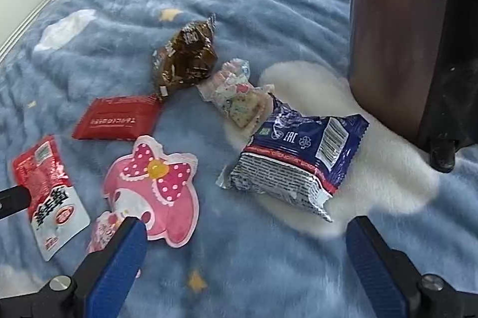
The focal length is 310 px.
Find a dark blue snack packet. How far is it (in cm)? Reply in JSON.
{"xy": [298, 158], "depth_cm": 17.6}
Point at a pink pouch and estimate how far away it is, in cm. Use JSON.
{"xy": [148, 185], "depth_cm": 21.9}
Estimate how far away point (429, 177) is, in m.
0.17
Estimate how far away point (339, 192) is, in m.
0.19
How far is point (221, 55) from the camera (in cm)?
28.8
